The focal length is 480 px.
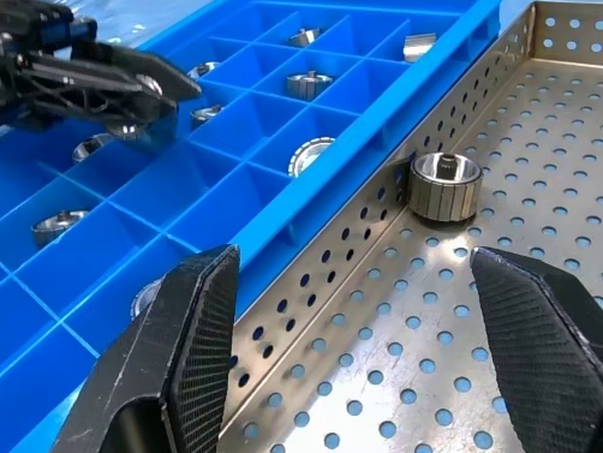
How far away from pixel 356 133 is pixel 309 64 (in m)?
0.135

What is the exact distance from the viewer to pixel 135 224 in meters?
0.230

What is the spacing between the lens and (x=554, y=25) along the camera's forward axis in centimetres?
30.7

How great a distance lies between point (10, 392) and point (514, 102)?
0.302m

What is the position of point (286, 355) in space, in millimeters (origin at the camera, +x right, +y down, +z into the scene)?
(-6, 54, 202)

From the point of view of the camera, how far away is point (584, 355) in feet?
0.211

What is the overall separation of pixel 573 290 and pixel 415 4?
0.298m

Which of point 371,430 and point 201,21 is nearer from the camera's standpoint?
point 371,430

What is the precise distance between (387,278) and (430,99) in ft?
0.315

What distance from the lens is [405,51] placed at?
29.8 cm

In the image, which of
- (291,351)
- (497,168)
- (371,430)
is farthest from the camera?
(497,168)

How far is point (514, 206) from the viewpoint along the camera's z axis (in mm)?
234

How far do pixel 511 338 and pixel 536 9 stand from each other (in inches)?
11.78

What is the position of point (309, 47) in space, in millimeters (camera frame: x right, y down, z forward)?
(6, -123, 321)

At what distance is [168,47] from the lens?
353 millimetres

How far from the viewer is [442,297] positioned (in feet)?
0.678

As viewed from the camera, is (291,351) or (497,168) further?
(497,168)

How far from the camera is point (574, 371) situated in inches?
2.60

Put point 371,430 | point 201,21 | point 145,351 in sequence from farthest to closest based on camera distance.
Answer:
point 201,21 > point 371,430 > point 145,351

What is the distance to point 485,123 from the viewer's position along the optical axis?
28.5 cm

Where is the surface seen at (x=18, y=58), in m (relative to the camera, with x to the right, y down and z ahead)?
(-0.130, -0.078, 0.214)

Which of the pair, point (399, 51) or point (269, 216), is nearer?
point (269, 216)

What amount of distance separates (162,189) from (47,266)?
69mm
